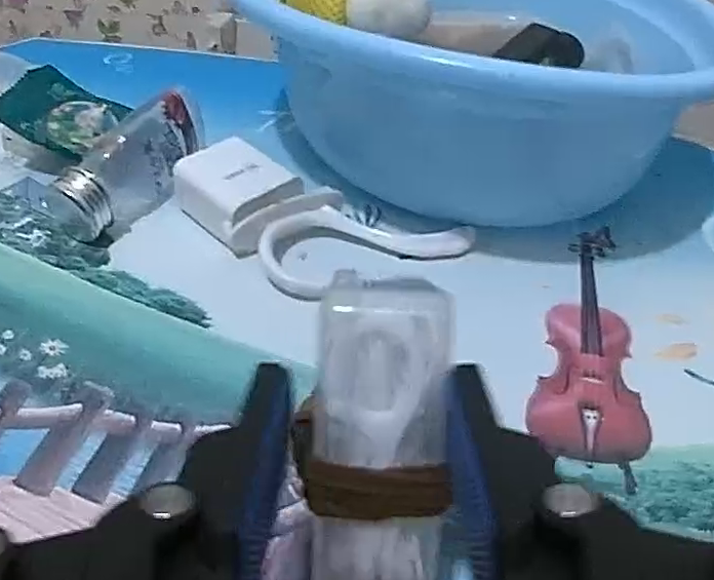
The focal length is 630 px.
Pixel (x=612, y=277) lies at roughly 25.8 centimetres from the camera.
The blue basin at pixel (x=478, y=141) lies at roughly 22.5 centimetres from the camera.
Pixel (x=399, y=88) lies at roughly 21.3 centimetres from the camera.
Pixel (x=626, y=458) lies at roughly 19.1 centimetres from the camera.
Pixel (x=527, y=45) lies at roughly 25.9 centimetres from the camera.
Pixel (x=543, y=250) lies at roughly 26.8 centimetres from the camera.
